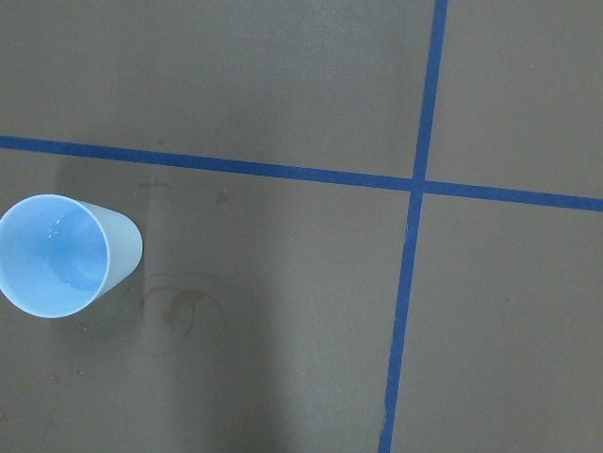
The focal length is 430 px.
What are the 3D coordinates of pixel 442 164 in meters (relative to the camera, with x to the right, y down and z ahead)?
(0.110, -0.047, 0.342)

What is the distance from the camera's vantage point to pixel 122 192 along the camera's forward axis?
1.140 ft

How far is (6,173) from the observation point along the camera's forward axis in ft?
1.14

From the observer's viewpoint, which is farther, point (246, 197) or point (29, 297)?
point (246, 197)

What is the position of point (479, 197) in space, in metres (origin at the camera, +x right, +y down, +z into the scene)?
(0.140, -0.021, 0.343)

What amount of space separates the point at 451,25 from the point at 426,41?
0.075 feet

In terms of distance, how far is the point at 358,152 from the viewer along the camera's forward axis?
1.123 ft

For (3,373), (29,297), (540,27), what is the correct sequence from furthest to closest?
(3,373) → (540,27) → (29,297)

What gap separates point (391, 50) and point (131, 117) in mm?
211

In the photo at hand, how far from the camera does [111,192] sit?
34.8 centimetres

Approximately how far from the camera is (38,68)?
34.4 centimetres

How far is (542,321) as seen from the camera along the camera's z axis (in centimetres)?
34.8

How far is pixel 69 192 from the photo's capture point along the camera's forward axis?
349 mm

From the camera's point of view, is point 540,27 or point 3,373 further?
point 3,373

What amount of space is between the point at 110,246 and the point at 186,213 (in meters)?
0.08

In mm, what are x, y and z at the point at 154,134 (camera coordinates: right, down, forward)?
(-116, -72, 345)

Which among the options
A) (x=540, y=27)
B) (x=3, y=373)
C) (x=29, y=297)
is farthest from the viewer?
(x=3, y=373)

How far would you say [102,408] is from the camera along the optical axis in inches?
14.09

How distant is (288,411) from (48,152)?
0.28m

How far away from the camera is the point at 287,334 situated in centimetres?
35.1

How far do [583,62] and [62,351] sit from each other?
1.557 feet

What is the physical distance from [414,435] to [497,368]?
0.286 ft

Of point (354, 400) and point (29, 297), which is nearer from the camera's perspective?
point (29, 297)
